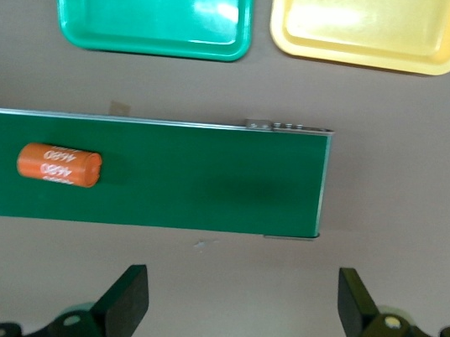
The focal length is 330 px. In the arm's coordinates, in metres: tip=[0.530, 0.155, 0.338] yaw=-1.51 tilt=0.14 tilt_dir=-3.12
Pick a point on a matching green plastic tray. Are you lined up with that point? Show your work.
Matching green plastic tray: at (175, 5)
Where the gripper would land: (258, 150)
Error right in the picture ≈ -0.111 m
Error up in the picture ≈ 0.190 m
Picture right, in the arm's axes = (cos(yaw), sin(yaw)) = (cos(-1.51), sin(-1.51)) = (0.061, -0.998)
Picture up, in the arm's axes = (-sin(yaw), cos(yaw)) = (0.998, 0.061)
Move = error right · picture right + error up · picture up = -0.111 · (0.061, -0.998) + 0.190 · (0.998, 0.061) = (0.183, 0.122) m
New position = tip + move = (0.530, 0.155) + (0.183, 0.122) = (0.713, 0.277) m
Distance to move = √(0.183² + 0.122²) = 0.220 m
Lined up (within 0.02 m)? 0.220 ≥ 0.02, so no
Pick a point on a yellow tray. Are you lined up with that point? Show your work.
Yellow tray: at (400, 12)
Where the gripper would land: (258, 150)
Error right in the picture ≈ 0.198 m
Error up in the picture ≈ 0.177 m
Picture right, in the arm's axes = (cos(yaw), sin(yaw)) = (cos(-1.51), sin(-1.51)) = (0.061, -0.998)
Picture up, in the arm's axes = (-sin(yaw), cos(yaw)) = (0.998, 0.061)
Move = error right · picture right + error up · picture up = 0.198 · (0.061, -0.998) + 0.177 · (0.998, 0.061) = (0.189, -0.187) m
New position = tip + move = (0.530, 0.155) + (0.189, -0.187) = (0.719, -0.032) m
Distance to move = √(0.189² + (-0.187)²) = 0.266 m
Lined up (within 0.02 m)? 0.266 ≥ 0.02, so no
